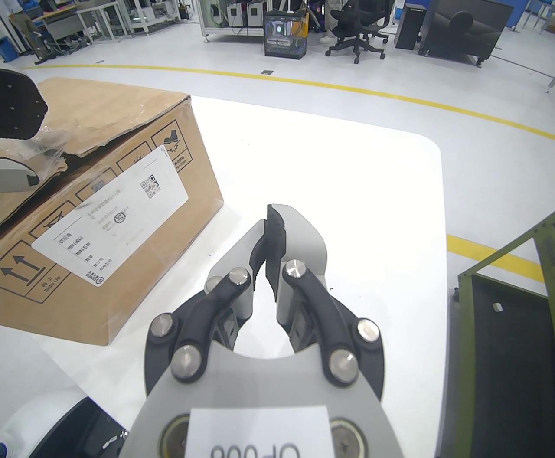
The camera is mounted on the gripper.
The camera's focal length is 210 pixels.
**Estimate depth: the white printed label at column 113, row 208. In inches, please.**
7

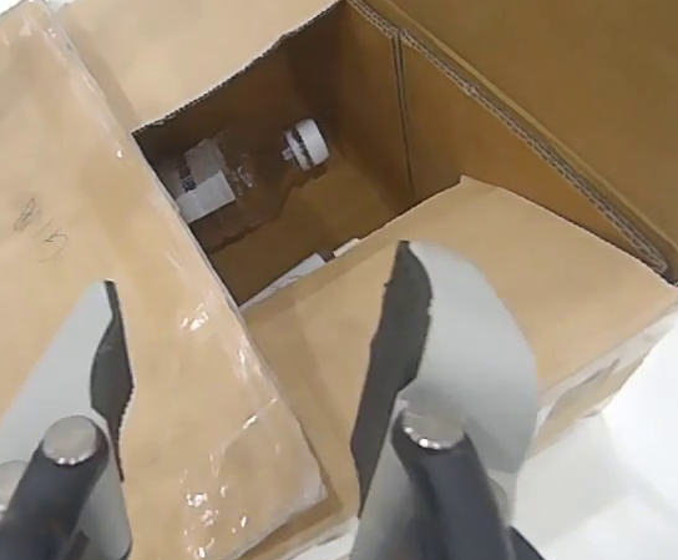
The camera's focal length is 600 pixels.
**Estimate depth: the brown bottle at column 241, row 176. In inches, please.**
15

